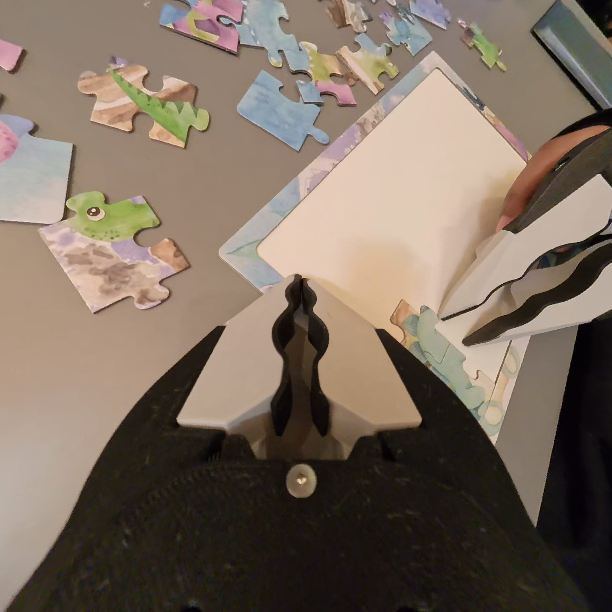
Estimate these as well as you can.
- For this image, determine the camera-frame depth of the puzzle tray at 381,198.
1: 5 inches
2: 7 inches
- 2
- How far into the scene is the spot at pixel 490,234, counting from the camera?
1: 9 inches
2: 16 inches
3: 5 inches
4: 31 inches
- 1
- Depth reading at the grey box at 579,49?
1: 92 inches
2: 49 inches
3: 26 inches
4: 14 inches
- 4
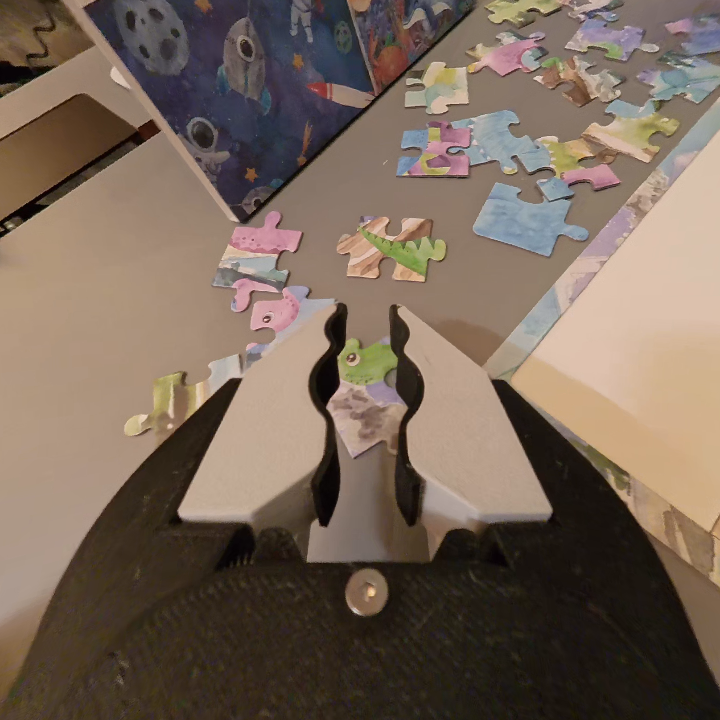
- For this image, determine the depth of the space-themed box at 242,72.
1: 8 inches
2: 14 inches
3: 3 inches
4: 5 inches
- 1
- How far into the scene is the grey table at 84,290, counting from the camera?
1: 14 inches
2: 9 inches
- 2
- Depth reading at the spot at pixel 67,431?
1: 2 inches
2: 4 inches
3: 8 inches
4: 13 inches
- 3
